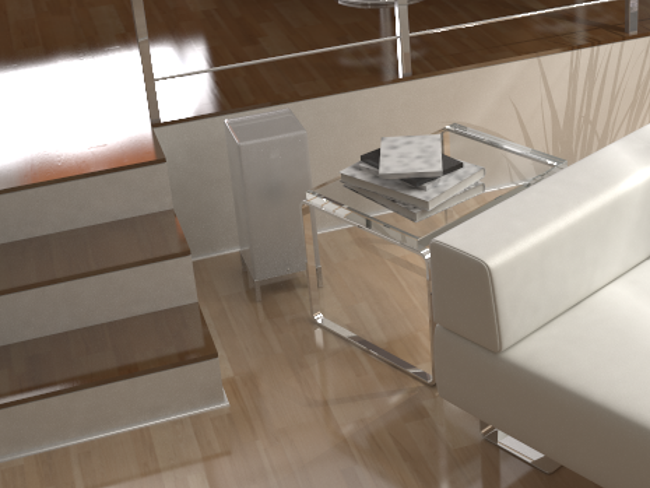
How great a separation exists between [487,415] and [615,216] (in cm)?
50

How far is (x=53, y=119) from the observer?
3532 mm

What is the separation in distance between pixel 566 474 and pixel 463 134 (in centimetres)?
103

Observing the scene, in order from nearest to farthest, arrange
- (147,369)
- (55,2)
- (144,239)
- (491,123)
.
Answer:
(147,369)
(144,239)
(491,123)
(55,2)

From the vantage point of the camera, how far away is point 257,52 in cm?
389

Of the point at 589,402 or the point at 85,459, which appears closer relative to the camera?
the point at 589,402

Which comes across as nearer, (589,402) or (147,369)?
(589,402)

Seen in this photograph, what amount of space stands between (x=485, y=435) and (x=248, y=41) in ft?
5.68

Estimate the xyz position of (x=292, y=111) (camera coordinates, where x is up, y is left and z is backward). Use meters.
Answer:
(0.39, 0.09, -3.54)

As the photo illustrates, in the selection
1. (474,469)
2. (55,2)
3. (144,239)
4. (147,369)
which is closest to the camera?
(474,469)

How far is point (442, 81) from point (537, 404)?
4.86 ft

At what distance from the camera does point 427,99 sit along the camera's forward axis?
3651mm

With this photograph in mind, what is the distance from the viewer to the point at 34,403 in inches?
113

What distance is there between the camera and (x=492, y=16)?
402 cm

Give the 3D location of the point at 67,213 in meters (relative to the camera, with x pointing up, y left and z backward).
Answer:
(0.08, 0.67, -3.22)

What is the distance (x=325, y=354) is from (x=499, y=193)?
2.02 ft

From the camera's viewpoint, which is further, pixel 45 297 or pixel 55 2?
pixel 55 2

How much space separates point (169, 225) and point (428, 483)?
989 millimetres

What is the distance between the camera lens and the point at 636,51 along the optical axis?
3783 millimetres

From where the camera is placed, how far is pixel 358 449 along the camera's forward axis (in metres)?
2.82

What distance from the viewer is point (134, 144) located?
3.32m

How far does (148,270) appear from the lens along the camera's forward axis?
3079mm

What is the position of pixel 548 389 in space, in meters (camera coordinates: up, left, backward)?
(-0.28, -0.43, -2.36)
